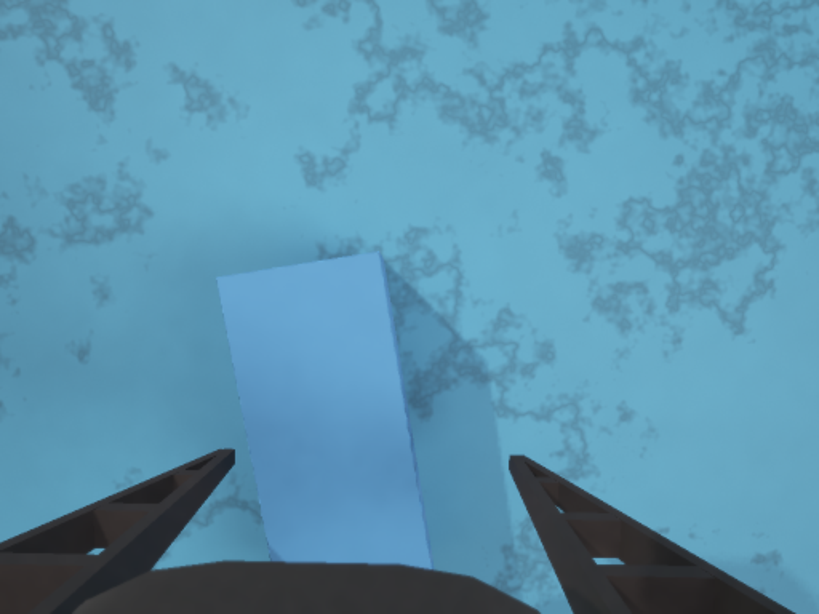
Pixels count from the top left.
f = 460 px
what is distance of the block to the camera
I need it in inches. Round it. Use a full sentence. The distance between the lens and the block is 5 inches.
what is distance of the spot at (541, 205) to the camera
I need it in inches. Round it. Use a full sentence. The distance between the lens and the spot at (541, 205) is 7 inches.
what is distance of the spot at (706, 53) to the camera
I need it in inches. Round it. Use a full sentence. The distance between the lens and the spot at (706, 53) is 7 inches.
what is distance of the spot at (632, 309) to the camera
I need it in inches. Round it. Use a full sentence. The distance between the lens and the spot at (632, 309) is 7 inches.
On the wrist camera, does the arm need to shift up or down to be pointed dead at the spot at (541, 205)? Use a full sentence. To point right at the spot at (541, 205), the image-frame shift for the gripper is up.
